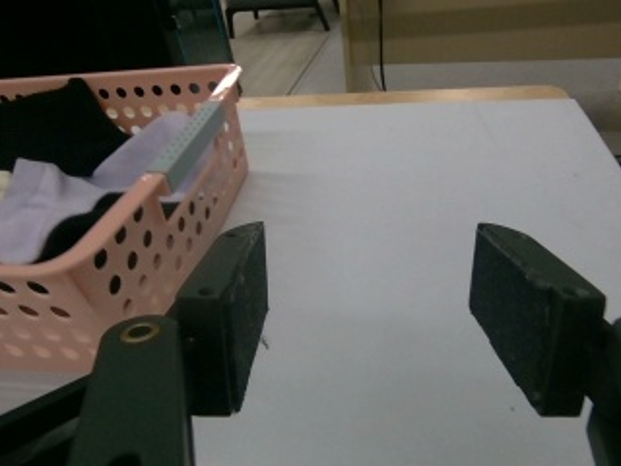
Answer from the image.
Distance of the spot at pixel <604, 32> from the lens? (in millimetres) 1279
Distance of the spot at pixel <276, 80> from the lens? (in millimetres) 2444
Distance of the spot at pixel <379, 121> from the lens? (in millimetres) 384
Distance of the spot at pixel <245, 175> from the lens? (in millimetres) 338
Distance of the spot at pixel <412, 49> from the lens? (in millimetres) 1418
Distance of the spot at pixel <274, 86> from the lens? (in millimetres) 2377
